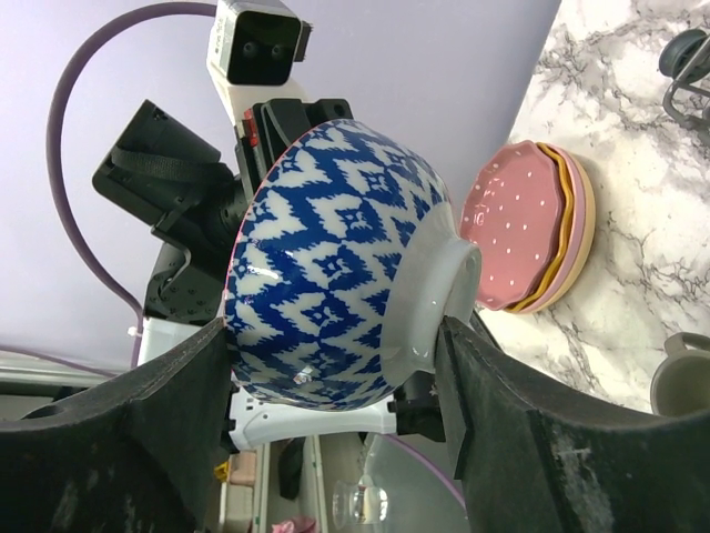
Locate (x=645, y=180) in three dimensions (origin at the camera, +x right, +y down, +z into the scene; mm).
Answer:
(266, -83, 399)

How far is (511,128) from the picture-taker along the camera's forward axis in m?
0.633

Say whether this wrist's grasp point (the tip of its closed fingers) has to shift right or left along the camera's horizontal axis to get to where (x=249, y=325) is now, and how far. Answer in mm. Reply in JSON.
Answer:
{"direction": "left", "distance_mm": 27}

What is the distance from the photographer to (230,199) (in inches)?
11.55

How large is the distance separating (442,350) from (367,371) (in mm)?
24

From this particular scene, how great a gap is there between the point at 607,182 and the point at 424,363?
0.396 metres

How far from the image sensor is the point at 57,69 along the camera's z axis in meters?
0.546

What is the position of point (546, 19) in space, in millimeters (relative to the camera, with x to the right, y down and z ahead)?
(269, -358, 616)

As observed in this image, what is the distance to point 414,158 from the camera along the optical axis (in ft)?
0.501

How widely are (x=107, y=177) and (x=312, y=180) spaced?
0.700 ft

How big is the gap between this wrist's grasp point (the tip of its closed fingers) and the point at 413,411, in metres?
0.389

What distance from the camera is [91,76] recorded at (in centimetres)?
56.6

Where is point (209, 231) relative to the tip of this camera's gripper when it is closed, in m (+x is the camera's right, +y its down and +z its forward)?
(-0.102, -0.047, 0.166)

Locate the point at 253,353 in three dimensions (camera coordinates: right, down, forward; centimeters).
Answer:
(-3.2, 2.6, 13.4)

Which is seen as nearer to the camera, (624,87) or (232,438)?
(624,87)

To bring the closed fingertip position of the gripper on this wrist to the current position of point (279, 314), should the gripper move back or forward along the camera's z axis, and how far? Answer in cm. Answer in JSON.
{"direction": "back", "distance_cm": 2.3}

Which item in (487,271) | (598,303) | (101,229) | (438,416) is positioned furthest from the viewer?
(101,229)

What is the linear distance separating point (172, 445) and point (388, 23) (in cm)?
63.3

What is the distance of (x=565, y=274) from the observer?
0.434m

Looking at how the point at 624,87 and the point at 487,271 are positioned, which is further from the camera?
the point at 487,271

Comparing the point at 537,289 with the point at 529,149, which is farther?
the point at 529,149

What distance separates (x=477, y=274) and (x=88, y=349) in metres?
0.809

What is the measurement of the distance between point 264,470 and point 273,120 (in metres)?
2.489

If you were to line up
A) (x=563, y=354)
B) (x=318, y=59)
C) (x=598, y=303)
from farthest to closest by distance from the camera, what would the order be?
(x=318, y=59)
(x=563, y=354)
(x=598, y=303)

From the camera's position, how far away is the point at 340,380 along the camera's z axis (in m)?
0.136

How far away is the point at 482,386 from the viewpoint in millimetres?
105

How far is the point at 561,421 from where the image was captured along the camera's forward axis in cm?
6.3
